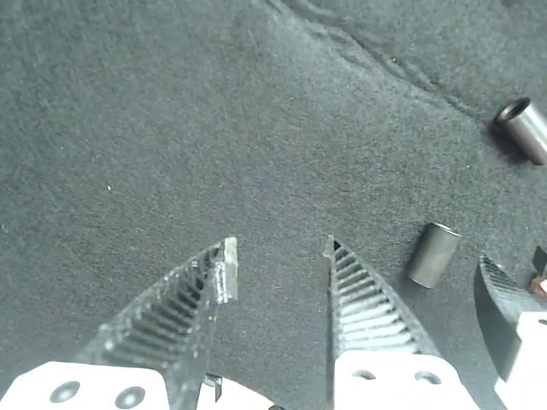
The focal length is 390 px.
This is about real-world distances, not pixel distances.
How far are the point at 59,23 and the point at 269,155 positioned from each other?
11.8 cm

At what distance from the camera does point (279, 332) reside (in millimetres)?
227

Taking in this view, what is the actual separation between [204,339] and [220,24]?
0.485ft

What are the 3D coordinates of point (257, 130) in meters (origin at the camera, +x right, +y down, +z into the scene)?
(-0.004, -0.036, 0.199)

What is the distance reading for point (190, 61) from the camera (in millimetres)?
190

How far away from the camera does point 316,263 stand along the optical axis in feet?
0.714

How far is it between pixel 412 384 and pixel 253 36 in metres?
0.165

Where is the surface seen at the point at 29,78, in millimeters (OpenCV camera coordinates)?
(-115, -59, 190)

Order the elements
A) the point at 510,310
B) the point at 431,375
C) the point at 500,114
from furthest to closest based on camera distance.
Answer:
the point at 500,114 > the point at 510,310 > the point at 431,375

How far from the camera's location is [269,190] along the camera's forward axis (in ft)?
0.679

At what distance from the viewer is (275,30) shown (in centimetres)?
18.8

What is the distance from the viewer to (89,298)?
0.219 meters

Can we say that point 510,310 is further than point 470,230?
No

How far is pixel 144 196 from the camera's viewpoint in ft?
0.675

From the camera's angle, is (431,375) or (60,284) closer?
(431,375)

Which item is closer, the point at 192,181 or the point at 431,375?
the point at 431,375

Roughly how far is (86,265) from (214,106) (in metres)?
0.111

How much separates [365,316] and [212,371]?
164 millimetres

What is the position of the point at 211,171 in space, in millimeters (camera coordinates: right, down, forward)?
(-29, -15, 203)

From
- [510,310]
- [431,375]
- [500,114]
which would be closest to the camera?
[431,375]

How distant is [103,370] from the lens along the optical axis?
0.073 metres

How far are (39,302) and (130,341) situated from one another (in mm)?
169

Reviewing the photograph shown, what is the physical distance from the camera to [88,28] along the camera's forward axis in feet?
0.608
